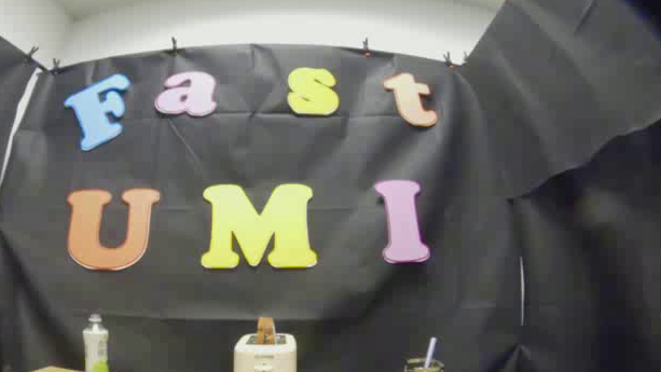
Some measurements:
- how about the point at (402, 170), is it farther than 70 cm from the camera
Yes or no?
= Yes
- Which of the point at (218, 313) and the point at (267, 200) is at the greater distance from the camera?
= point at (267, 200)
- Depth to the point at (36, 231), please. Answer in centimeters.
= 75.6
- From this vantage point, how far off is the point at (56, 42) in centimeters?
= 115.6
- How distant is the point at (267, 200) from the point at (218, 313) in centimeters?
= 39.0
